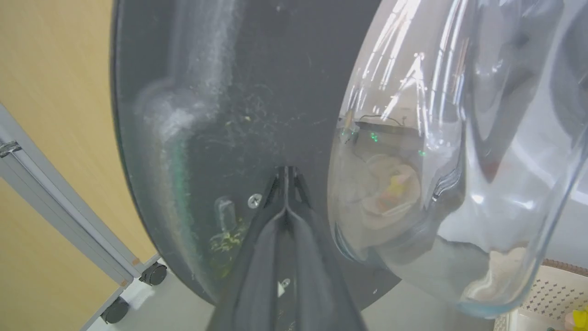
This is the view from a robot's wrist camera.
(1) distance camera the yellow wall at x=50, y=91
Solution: Looks like 46.6 cm.
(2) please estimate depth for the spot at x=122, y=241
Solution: It's about 64.3 cm away.
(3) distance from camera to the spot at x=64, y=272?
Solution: The spot at x=64, y=272 sits about 54.4 cm away.
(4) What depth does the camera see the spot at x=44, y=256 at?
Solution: It's about 50.9 cm away.
